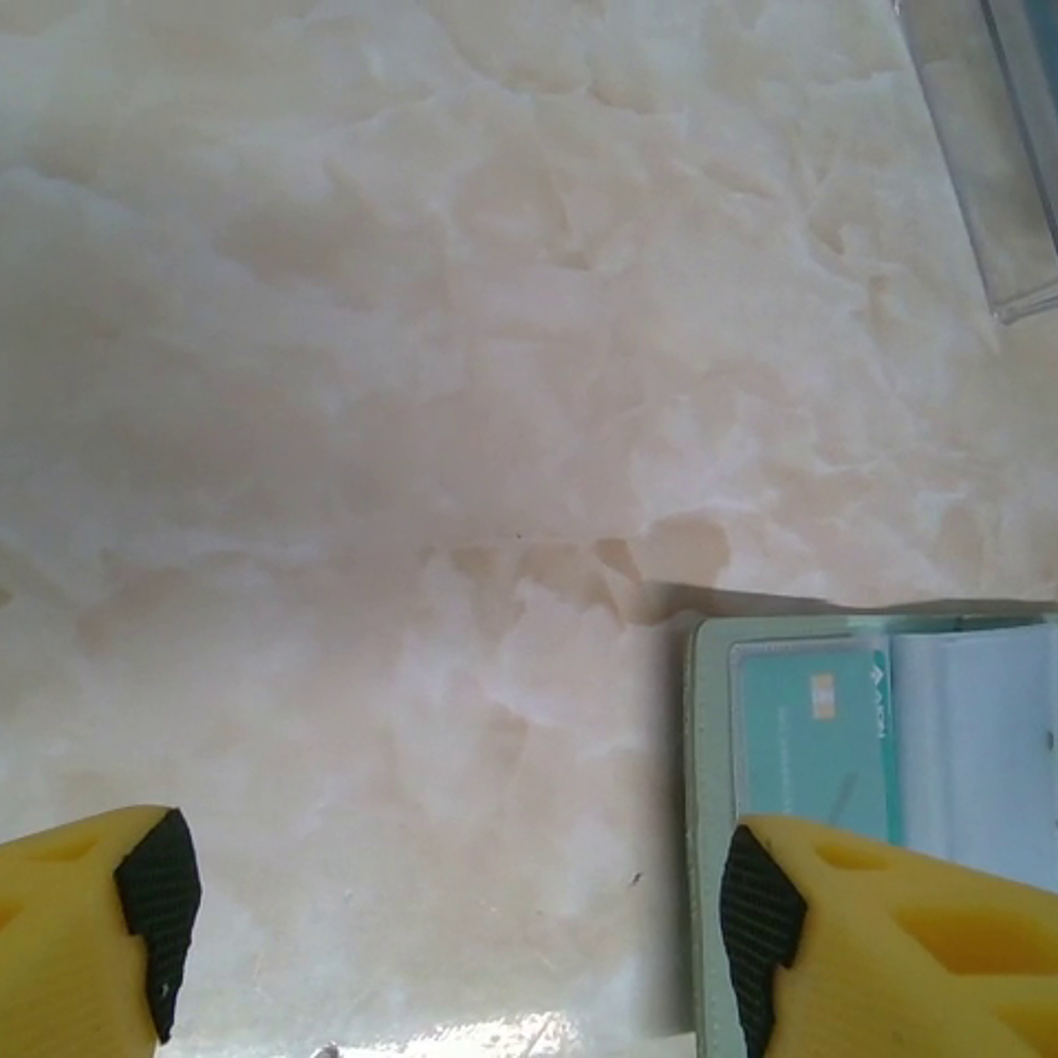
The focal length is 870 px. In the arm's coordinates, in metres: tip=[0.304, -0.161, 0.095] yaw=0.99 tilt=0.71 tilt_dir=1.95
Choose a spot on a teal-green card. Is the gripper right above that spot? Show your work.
Teal-green card: at (814, 721)
Where the gripper would land: (267, 754)
Offset right in the picture ~ 0.133 m
Offset up in the picture ~ 0.002 m
Picture right, in the arm's axes = (cos(yaw), sin(yaw)) = (cos(0.99), sin(0.99)) = (0.549, 0.836)
Picture up, in the arm's axes = (-sin(yaw), cos(yaw)) = (-0.836, 0.549)
Move = offset right * picture right + offset up * picture up = 0.133 * (0.549, 0.836) + 0.002 * (-0.836, 0.549) = (0.071, 0.112) m
Target = tip + move = (0.304, -0.161) + (0.071, 0.112) = (0.375, -0.049) m
Distance to move = sqrt(0.071**2 + 0.112**2) = 0.133 m
Lined up (within 0.02 m)? 0.133 >= 0.02, so no
